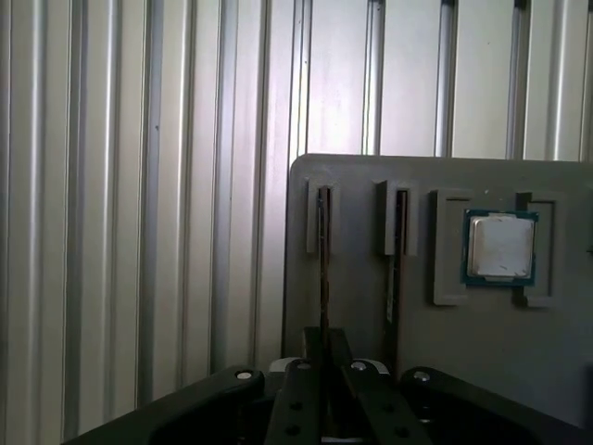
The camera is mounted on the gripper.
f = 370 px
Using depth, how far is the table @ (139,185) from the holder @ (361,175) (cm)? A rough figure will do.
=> That's roughly 12 cm.
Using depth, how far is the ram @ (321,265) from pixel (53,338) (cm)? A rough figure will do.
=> That's roughly 15 cm.
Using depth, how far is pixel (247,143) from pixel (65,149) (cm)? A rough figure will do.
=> That's roughly 10 cm.
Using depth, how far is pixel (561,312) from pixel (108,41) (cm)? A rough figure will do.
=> That's roughly 28 cm.
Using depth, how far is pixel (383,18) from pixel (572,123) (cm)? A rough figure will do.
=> That's roughly 12 cm.
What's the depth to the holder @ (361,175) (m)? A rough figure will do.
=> Its depth is about 0.19 m.
